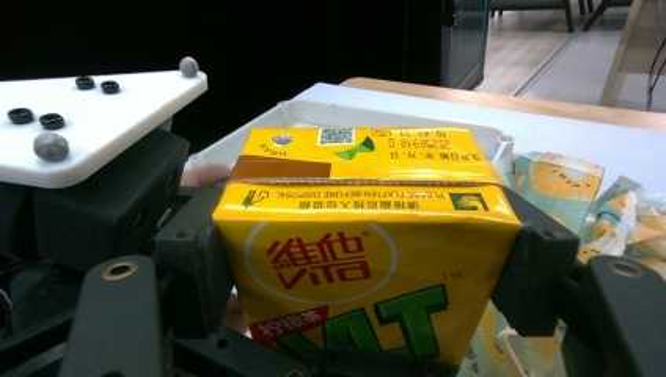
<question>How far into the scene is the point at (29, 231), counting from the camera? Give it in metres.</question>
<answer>Approximately 0.09 m.</answer>
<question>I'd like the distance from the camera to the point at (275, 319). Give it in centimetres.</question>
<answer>That's 9 cm.</answer>
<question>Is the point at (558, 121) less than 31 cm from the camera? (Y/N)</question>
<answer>N</answer>
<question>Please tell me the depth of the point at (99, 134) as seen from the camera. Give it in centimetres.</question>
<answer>About 8 cm.</answer>
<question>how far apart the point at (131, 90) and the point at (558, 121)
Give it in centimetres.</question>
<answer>Best guess: 46 cm.</answer>
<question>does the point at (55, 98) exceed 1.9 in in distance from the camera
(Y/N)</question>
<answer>Y</answer>
